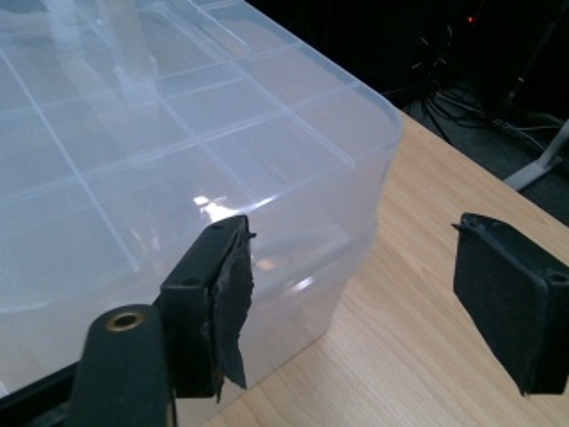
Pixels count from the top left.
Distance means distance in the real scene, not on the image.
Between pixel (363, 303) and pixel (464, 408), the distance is 103 millimetres.
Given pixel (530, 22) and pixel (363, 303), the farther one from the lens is pixel (530, 22).
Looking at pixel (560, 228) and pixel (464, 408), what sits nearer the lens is pixel (464, 408).
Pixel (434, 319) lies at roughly 305 millimetres from the camera.
